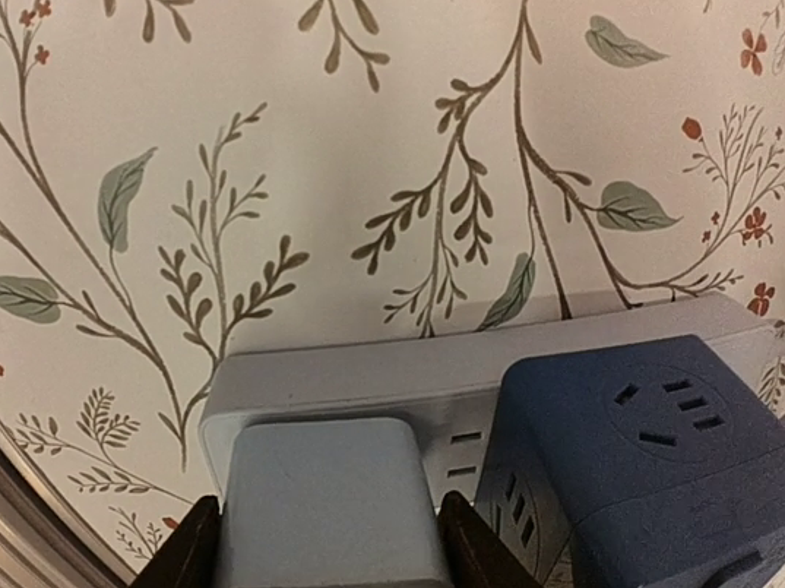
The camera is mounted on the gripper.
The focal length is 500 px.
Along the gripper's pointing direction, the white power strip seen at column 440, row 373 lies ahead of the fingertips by 3.0 centimeters.
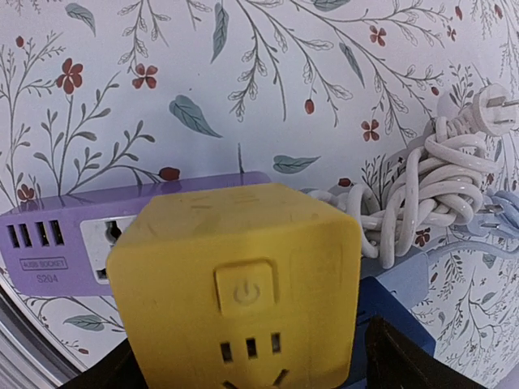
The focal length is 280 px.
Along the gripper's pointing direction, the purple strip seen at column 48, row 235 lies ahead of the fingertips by 2.6 centimeters.
